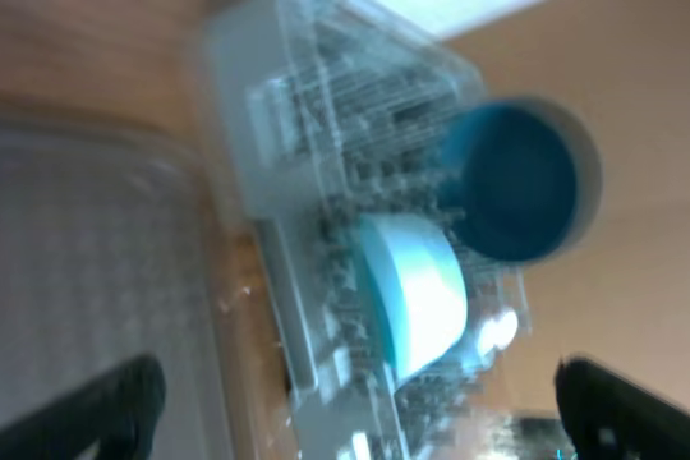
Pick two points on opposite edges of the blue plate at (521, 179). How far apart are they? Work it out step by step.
Real span ≈ 19.5 cm
Edge pixels: (521, 97), (521, 262)
Span in pixels = 262 − 97 = 165 px
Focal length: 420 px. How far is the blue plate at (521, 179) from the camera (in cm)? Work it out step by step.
Distance = focal length × real span ÷ span in pixels = 420 × 19.5 ÷ 165 = 49.6 cm
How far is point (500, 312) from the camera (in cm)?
56.1
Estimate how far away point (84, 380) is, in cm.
23.0
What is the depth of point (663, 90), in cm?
68.4
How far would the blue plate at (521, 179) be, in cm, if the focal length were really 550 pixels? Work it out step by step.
Distance = focal length × real span ÷ span in pixels = 550 × 19.5 ÷ 165 = 65.0 cm
